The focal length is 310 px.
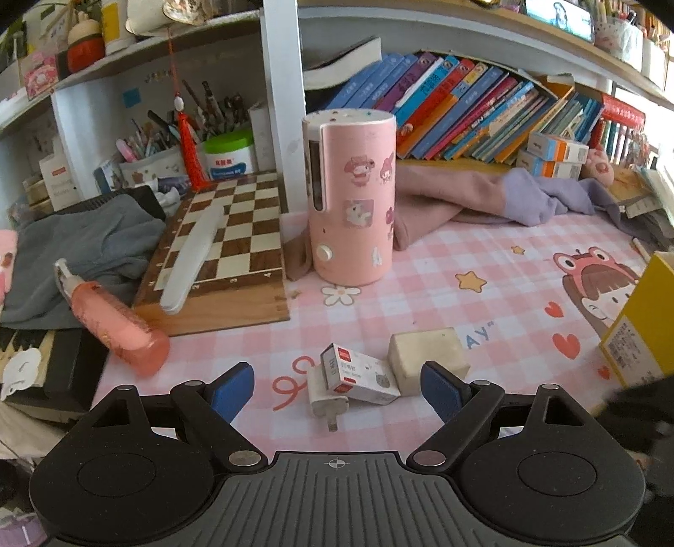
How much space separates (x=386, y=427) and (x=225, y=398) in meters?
0.135

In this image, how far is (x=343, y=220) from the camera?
0.869ft

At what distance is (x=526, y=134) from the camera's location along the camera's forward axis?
0.442 meters

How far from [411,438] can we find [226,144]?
0.459m

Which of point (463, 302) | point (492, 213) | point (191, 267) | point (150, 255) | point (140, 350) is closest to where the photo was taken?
point (140, 350)

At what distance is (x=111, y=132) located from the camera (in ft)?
1.548

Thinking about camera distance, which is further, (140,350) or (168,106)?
(168,106)

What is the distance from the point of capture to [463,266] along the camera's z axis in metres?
0.331

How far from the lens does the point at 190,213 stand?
36.1 centimetres

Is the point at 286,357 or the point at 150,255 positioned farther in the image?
the point at 150,255

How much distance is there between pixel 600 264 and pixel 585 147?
276 millimetres

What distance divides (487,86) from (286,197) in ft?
1.267

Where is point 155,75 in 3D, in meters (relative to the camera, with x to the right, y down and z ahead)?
(-0.399, -0.467, 0.477)

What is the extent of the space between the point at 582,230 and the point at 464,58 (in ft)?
1.117

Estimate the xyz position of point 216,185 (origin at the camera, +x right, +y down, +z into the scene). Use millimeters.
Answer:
(-182, -156, 427)

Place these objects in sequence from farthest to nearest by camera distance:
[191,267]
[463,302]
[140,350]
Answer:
[463,302]
[191,267]
[140,350]

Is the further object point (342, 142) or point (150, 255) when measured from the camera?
point (150, 255)

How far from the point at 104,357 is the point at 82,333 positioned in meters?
0.036

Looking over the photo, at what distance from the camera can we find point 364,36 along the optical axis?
468 millimetres

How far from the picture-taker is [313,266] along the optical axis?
340 millimetres

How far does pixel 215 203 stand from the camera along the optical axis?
1.227 feet

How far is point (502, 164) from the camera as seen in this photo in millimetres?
494

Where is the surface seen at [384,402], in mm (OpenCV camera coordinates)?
(32, 80, 212)
